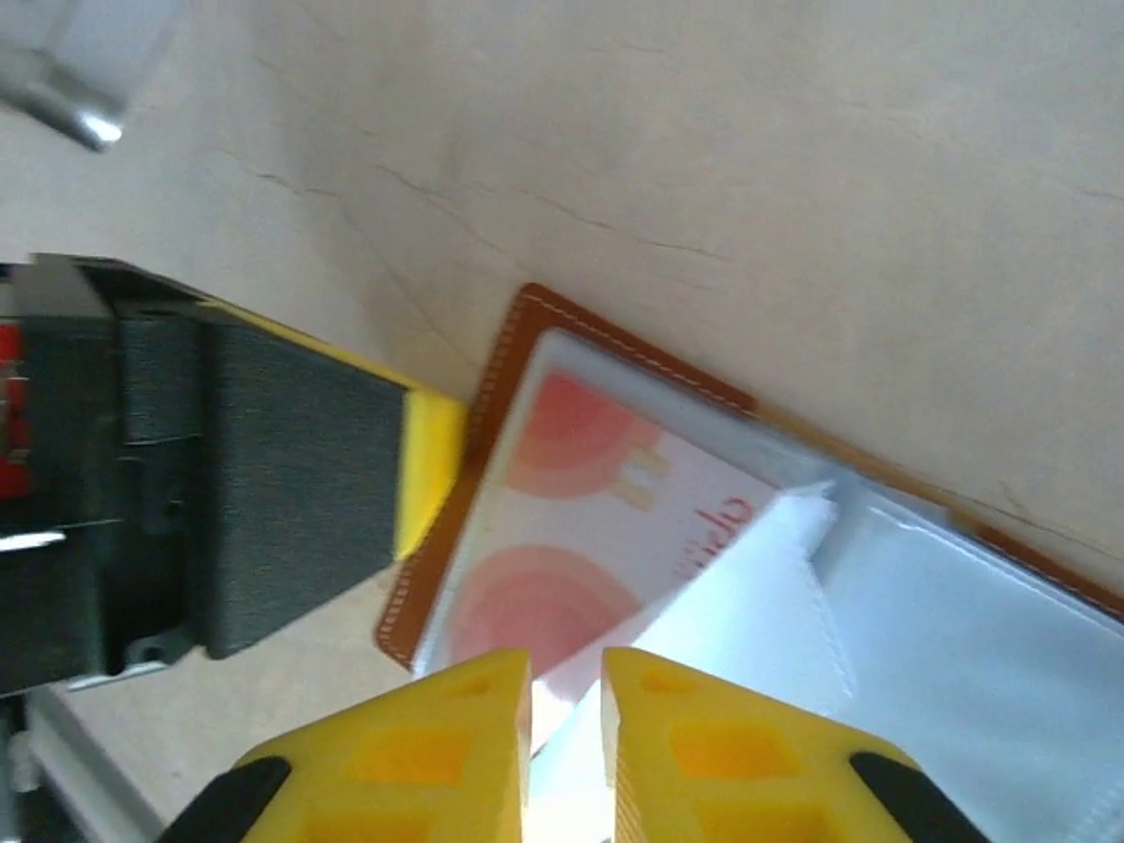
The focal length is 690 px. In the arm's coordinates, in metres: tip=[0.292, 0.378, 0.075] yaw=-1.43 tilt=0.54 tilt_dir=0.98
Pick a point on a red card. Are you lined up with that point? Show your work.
Red card: pixel (580, 527)
Spot straight below the gripper: (667, 573)
Offset right in the image ≈ -0.020 m
Offset up in the image ≈ 0.007 m
Image right, in the arm's axes = (cos(yaw), sin(yaw)) = (cos(-1.43), sin(-1.43)) = (0.140, -0.990)
Image up, in the arm's axes = (-sin(yaw), cos(yaw)) = (0.990, 0.140)
Move = offset right × image right + offset up × image up = -0.020 × (0.140, -0.990) + 0.007 × (0.990, 0.140) = (0.004, 0.021) m
New position = tip + move = (0.292, 0.378) + (0.004, 0.021) = (0.296, 0.399) m
Length of the move = √(0.004² + 0.021²) = 0.021 m
Lined up (within 0.02 m)? 0.021 ≥ 0.02, so no
